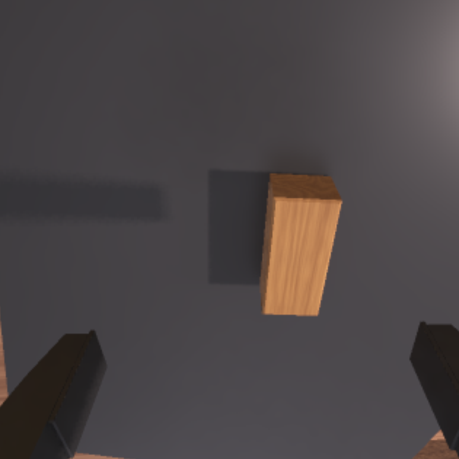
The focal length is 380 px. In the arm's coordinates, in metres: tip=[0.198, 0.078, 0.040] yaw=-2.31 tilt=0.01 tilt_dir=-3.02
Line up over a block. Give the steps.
Block: at (297, 242)
Going straight down, the gripper lands at: (252, 211)
Error right in the image ~ 0.021 m
Error up in the image ~ -0.001 m
Image right, in the arm's axes = (cos(yaw), sin(yaw)) = (cos(-2.31), sin(-2.31)) = (-0.674, -0.739)
Image up, in the arm's axes = (-sin(yaw), cos(yaw)) = (0.739, -0.674)
Move = error right * image right + error up * image up = 0.021 * (-0.674, -0.739) + (-0.001) * (0.739, -0.674) = (-0.015, -0.015) m
New position = tip + move = (0.198, 0.078) + (-0.015, -0.015) = (0.183, 0.063) m
Length of the move = sqrt((-0.015)**2 + (-0.015)**2) = 0.021 m
Lined up before moving (within 0.02 m)? 0.021 >= 0.02, so no
